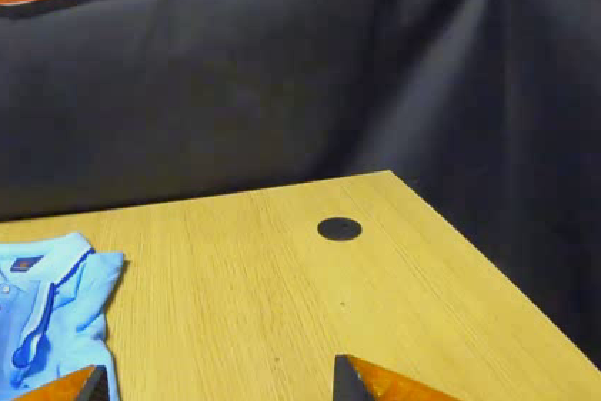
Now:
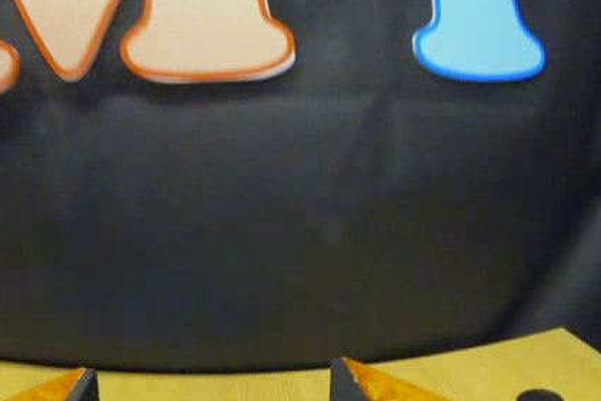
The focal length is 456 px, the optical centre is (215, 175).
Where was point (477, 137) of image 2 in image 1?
[257, 12]
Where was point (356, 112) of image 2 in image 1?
[149, 5]
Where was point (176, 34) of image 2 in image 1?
out of view
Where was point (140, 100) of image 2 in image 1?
[3, 19]
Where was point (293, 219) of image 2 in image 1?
[115, 85]
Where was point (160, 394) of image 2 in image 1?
[50, 226]
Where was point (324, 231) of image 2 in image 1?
[140, 92]
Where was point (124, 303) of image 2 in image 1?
[15, 161]
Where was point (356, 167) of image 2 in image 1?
[155, 44]
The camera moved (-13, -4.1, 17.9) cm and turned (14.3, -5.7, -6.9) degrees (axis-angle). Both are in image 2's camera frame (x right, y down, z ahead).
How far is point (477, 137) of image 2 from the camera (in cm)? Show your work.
Same point in image 1: (257, 12)
Lens distortion: too large to triangulate
Depth ≈ 39.6 cm
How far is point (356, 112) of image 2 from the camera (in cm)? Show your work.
Same point in image 1: (149, 5)
Lens distortion: too large to triangulate
Depth ≈ 38.6 cm
